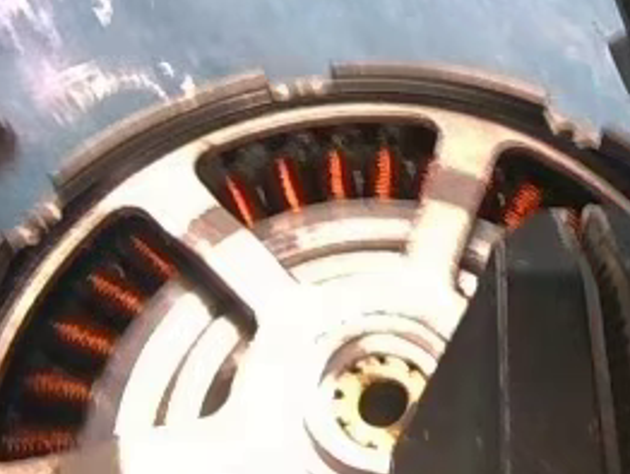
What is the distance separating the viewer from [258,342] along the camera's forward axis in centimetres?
10.3

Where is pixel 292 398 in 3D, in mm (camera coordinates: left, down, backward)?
(2, 16, -99)

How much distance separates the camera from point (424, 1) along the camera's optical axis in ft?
0.535

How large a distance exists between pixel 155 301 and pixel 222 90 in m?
0.026

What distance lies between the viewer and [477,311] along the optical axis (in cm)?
8.0

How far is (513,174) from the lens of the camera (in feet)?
0.369

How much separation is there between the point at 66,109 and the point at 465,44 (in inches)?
2.57

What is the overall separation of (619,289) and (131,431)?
5.2cm

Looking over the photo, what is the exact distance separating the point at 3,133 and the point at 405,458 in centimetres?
3.7

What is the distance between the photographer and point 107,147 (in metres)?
0.112

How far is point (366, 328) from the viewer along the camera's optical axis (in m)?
0.102

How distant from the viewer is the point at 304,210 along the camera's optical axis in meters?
0.114

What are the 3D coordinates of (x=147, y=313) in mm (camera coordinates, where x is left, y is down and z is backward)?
(18, 8, -109)

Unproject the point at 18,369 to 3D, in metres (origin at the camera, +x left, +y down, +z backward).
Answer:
(0.030, 0.013, -0.105)

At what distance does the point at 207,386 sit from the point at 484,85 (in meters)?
0.047

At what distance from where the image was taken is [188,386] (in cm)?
10.4

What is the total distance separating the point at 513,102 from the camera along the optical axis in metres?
0.113

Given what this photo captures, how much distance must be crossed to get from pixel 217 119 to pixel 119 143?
1.1cm
